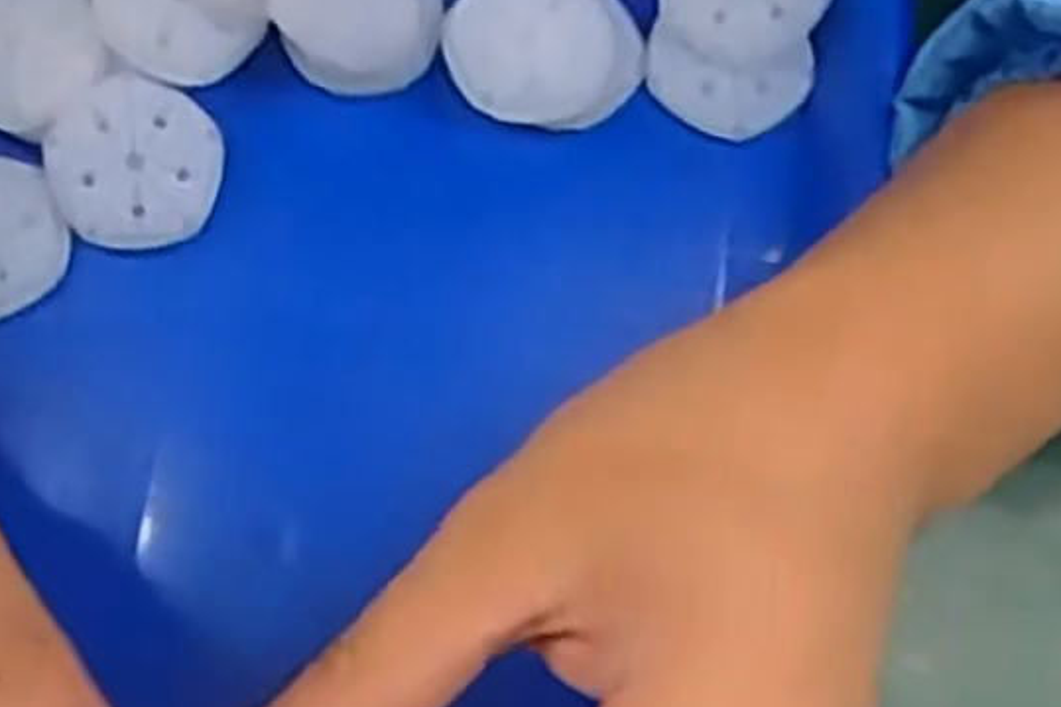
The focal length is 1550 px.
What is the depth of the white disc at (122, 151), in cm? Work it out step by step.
Edge pixels: (42, 162), (224, 162)
Physical span: about 4.2 cm
Span in pixels = 224 - 42 = 182 px
Depth = focal length * physical span / span in pixels = 1550 * 4.2 / 182 = 35.8 cm
